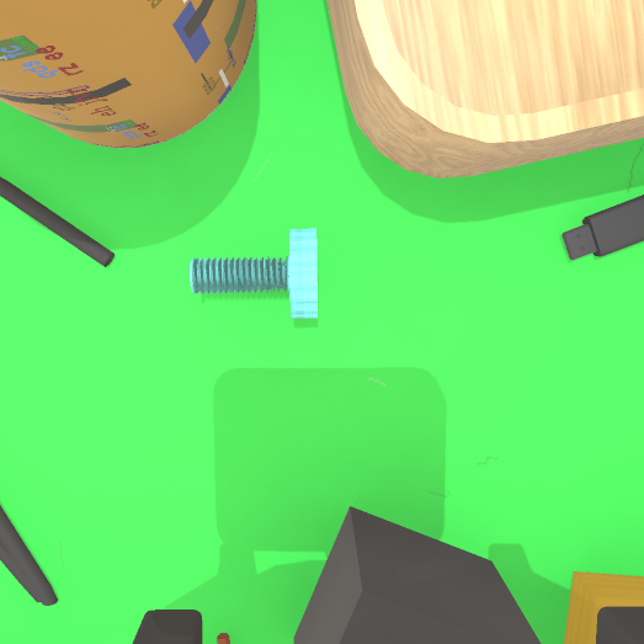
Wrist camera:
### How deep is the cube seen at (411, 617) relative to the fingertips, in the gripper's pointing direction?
That'd be 32 mm.

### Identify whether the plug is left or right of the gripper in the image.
Right for the plug.

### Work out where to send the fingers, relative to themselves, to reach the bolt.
To get to the bolt: 24 mm left, 62 mm up and 64 mm forward.

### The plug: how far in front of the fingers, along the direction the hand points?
The plug is 69 mm ahead.

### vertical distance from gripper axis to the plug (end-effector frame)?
Nudge it 75 mm up.

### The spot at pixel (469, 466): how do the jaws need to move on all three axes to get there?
Looks like 36 mm right, 6 mm up and 78 mm forward.

